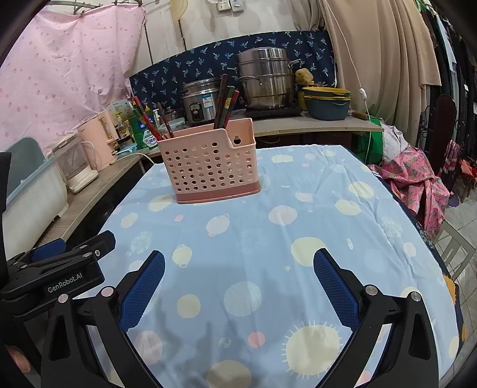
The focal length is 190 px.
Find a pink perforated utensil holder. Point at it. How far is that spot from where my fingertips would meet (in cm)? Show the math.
Where the fingertips would meet: at (241, 251), depth ≈ 12.9 cm
Pink perforated utensil holder: at (209, 163), depth ≈ 34.0 cm
Forward = object depth − fingertip depth = 34.0 − 12.9 = 21.1 cm
Right of the fingertips ≈ -5.8 cm
Down from the fingertips ≈ -10.6 cm
Total distance = √(forward² + right² + down²) = √(21.1² + (-5.8)² + (-10.6)²) = 24.3 cm
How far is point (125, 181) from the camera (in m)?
0.70
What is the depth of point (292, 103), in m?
0.83
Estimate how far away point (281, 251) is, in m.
0.25
